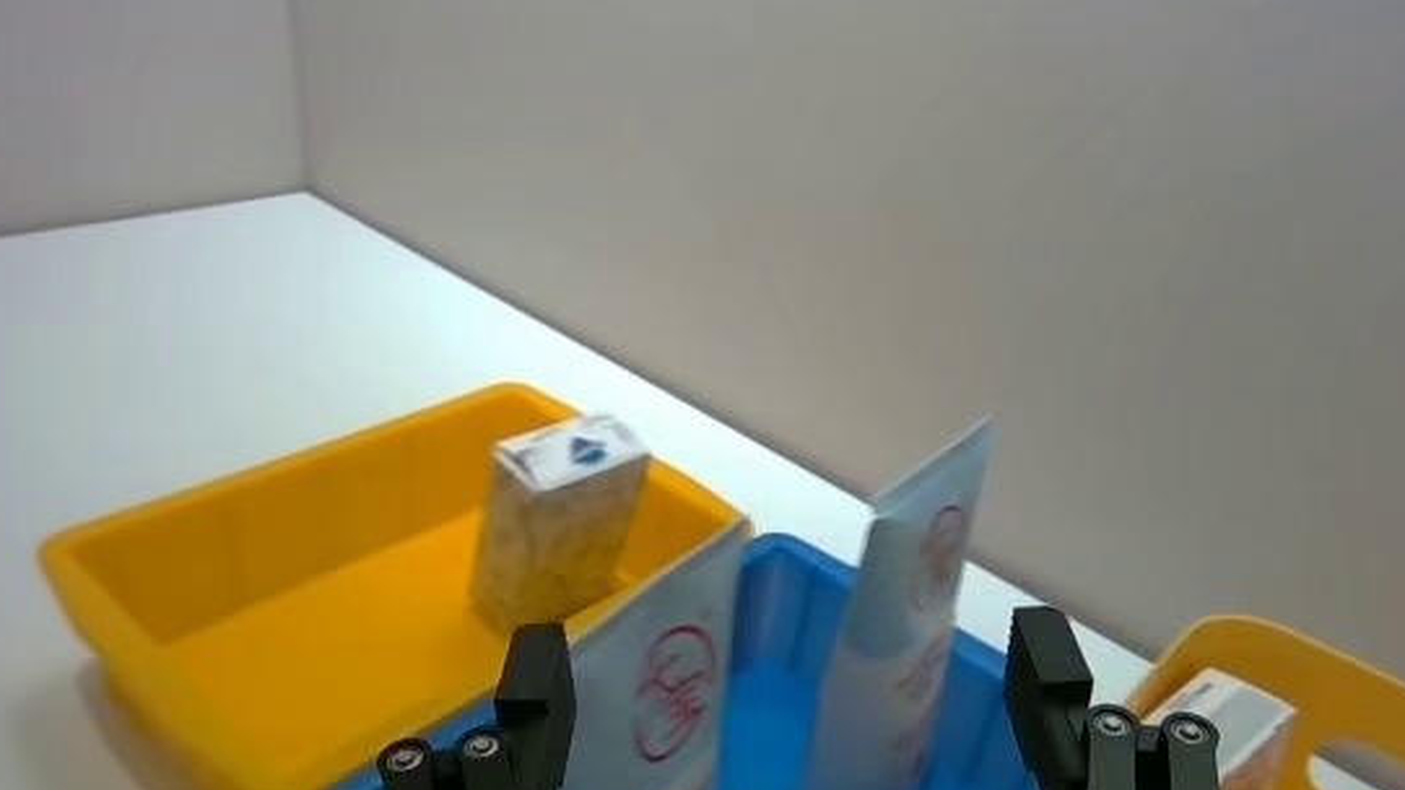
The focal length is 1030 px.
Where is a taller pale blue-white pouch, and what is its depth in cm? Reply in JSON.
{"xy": [894, 598], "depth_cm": 31.3}
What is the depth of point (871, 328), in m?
0.55
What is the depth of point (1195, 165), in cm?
40.2
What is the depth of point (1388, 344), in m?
0.38
